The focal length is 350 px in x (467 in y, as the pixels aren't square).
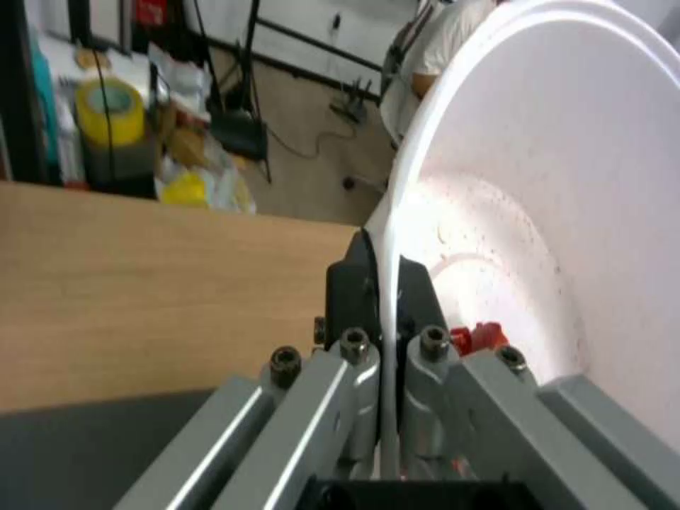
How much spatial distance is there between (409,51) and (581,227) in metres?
1.676

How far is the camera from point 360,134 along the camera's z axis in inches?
103.56

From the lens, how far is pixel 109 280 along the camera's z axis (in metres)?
0.451

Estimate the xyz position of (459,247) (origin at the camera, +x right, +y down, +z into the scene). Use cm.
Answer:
(7.3, -0.3, 21.1)

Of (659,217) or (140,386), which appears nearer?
(659,217)

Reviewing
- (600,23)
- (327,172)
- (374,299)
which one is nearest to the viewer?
(374,299)

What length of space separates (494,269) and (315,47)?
2.638 meters

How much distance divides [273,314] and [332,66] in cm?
246.1

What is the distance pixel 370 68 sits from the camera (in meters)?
2.744

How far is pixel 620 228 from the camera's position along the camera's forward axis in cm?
20.8

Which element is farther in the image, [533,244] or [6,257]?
[6,257]

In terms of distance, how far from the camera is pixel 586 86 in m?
0.184

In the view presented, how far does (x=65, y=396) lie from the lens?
0.363 metres

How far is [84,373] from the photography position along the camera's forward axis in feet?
1.254

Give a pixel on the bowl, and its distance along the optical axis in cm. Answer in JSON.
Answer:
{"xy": [566, 176], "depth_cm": 21.2}

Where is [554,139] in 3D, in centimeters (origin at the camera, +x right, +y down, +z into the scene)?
(12.7, -5.1, 20.3)

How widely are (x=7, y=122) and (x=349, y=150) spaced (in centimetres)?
203.9

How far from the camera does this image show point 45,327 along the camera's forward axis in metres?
0.390
